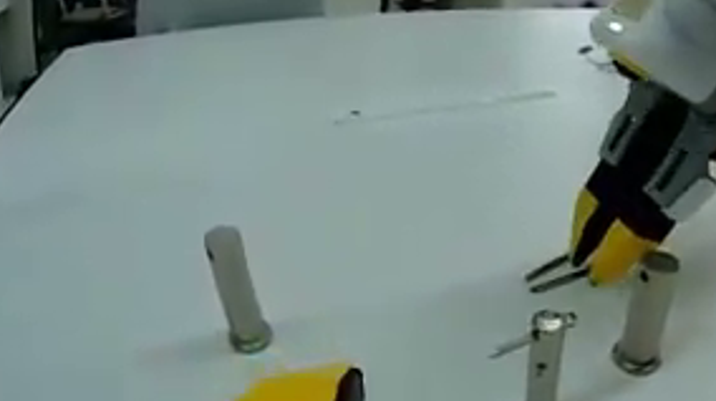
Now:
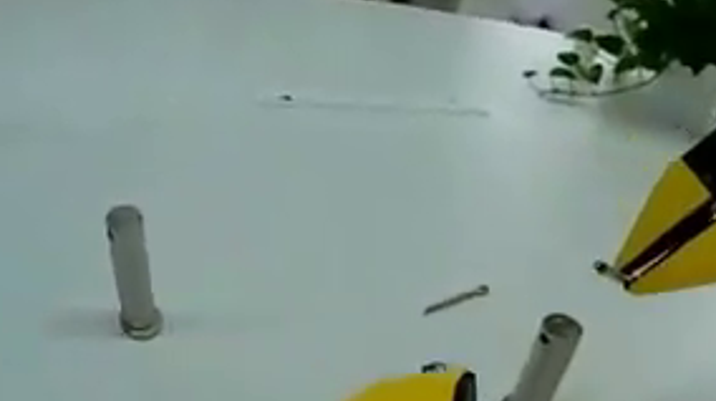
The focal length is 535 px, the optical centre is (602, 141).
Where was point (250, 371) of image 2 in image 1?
[361, 362]
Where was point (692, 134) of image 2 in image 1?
out of view
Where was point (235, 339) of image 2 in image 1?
[342, 335]
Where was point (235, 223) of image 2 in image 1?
[326, 232]
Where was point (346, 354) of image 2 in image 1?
[453, 331]
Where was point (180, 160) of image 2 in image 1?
[261, 186]
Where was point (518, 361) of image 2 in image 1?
[620, 313]
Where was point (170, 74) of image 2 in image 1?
[234, 113]
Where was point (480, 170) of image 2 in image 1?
[554, 145]
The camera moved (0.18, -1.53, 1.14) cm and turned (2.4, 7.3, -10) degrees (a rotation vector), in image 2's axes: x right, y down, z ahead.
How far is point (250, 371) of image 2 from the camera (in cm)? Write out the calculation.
In image 1: (361, 362)
Lens distortion: too large to triangulate
Depth ≈ 19.4 cm
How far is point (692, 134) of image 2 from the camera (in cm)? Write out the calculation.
In image 1: out of view, so can't triangulate
Depth ≈ 92.8 cm
